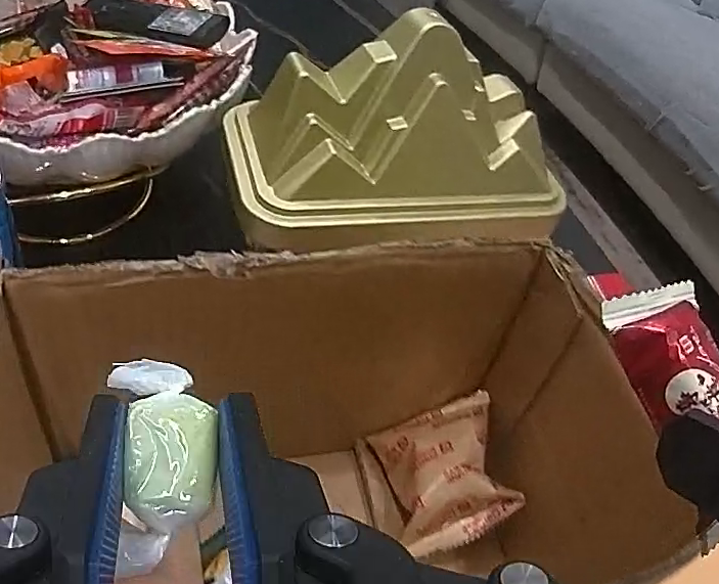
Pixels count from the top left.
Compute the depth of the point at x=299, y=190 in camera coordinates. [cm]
33.1
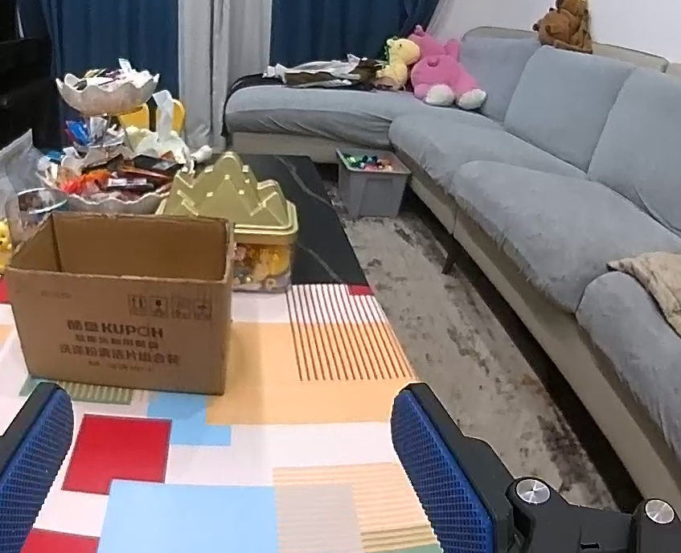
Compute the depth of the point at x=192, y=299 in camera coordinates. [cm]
46.4
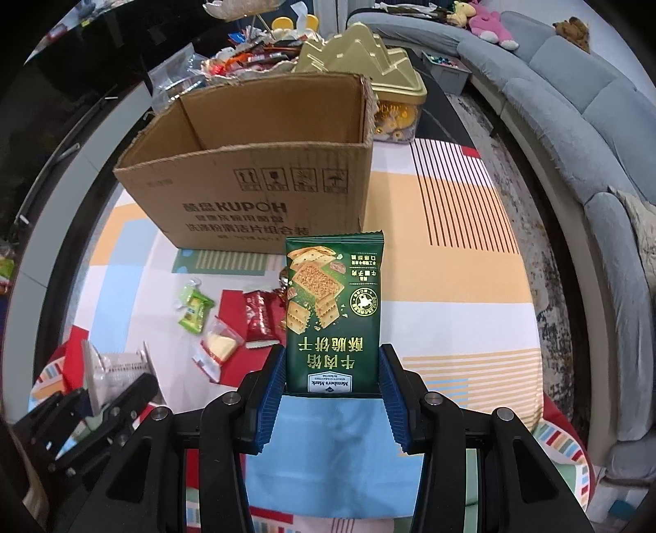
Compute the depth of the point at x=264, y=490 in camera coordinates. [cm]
18.8
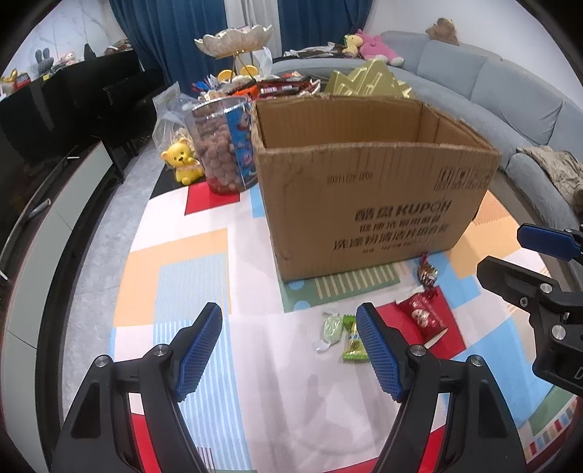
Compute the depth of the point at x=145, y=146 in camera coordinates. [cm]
171.3
